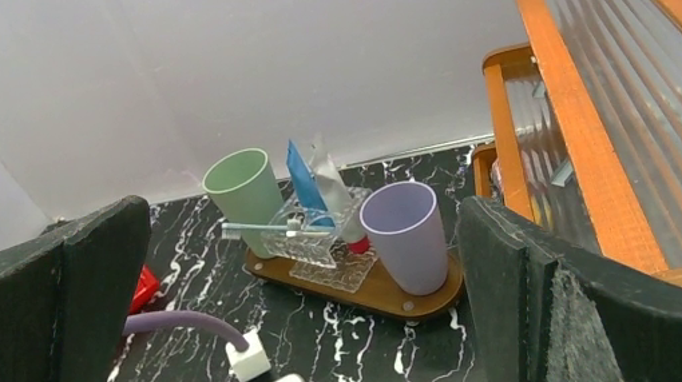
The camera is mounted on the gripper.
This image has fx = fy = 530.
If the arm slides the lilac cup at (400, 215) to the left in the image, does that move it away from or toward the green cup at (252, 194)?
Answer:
Toward.
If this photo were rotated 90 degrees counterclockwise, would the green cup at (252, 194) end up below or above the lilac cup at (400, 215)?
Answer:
Below.
